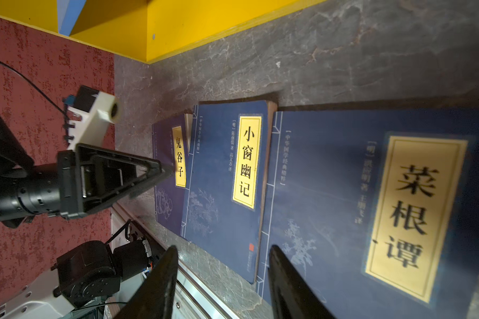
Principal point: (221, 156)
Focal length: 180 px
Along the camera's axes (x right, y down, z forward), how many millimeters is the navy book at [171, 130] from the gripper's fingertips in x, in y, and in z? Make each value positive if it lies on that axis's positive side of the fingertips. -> [-83, -91, 211]
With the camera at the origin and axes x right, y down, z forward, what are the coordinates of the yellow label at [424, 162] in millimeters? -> [122, 4, 106]
